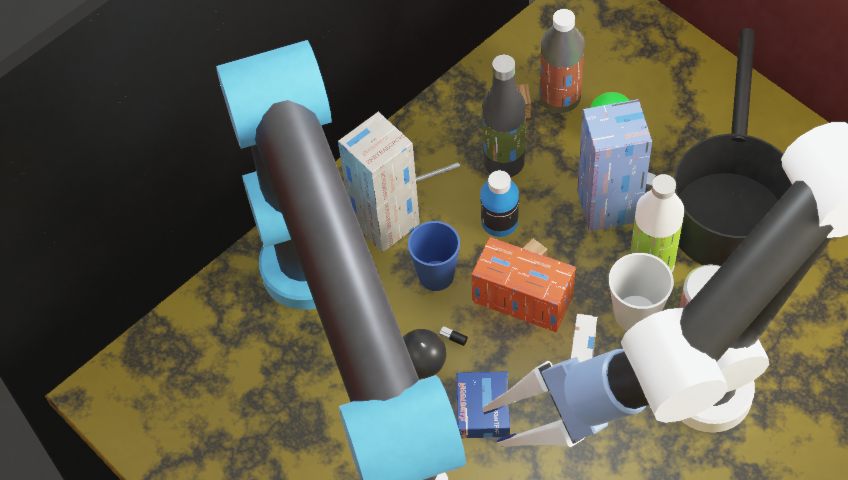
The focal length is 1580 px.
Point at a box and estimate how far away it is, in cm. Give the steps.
Position in the image: (523, 284)
Opposite edges: (475, 267), (569, 300)
Apparent span = sqrt((569 - 475)^2 + (300 - 267)^2) = 100 px
Actual span ≈ 13.4 cm
Depth = focal length * actual span / apparent span = 1580 * 13.4 / 100 = 211.7 cm
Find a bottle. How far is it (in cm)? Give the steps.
Position in the image: (504, 120)
Opposite edges: (482, 116), (525, 116)
Apparent span = 525 - 482 = 43 px
Actual span ≈ 5.9 cm
Depth = focal length * actual span / apparent span = 1580 * 5.9 / 43 = 216.8 cm
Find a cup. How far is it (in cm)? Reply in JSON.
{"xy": [639, 288], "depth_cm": 215.3}
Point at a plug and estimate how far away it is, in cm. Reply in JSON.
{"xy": [453, 336], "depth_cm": 213.7}
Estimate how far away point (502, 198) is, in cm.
216.0
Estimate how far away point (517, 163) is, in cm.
226.0
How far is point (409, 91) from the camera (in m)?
2.66
